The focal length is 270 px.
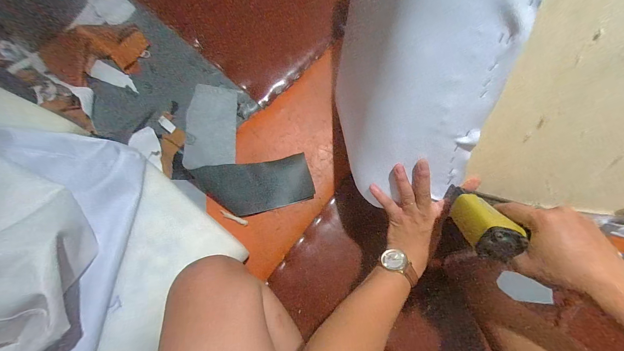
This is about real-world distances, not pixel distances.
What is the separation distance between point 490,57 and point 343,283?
486 mm

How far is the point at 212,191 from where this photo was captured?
0.595 metres

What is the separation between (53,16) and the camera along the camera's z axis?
67.7cm

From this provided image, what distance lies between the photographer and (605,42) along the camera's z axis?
30.8cm

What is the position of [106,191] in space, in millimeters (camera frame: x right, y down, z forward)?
(-369, 29, 478)

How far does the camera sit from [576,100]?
1.139 ft

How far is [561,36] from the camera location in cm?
31.0

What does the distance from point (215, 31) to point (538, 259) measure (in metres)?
0.818

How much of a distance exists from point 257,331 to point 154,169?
357 mm

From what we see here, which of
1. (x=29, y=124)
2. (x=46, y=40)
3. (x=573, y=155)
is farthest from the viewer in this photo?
(x=46, y=40)

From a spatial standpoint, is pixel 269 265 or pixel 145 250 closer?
pixel 145 250

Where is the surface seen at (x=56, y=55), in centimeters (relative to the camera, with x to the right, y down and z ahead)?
(-63.5, -29.9, 66.3)

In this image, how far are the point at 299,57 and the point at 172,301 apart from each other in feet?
2.000

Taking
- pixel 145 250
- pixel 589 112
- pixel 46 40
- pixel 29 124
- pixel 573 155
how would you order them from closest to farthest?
pixel 589 112 < pixel 573 155 < pixel 145 250 < pixel 29 124 < pixel 46 40

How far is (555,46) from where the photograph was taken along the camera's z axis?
0.317 metres

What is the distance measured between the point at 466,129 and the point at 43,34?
38.99 inches

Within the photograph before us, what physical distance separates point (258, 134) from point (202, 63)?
0.829 ft

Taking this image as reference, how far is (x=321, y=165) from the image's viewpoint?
63.4 centimetres

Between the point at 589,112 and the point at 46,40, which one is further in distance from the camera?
the point at 46,40

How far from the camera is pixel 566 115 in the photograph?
35.9cm

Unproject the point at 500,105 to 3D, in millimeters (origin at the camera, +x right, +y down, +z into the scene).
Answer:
(248, -92, 351)

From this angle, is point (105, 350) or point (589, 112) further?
point (105, 350)

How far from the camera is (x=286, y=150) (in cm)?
62.9
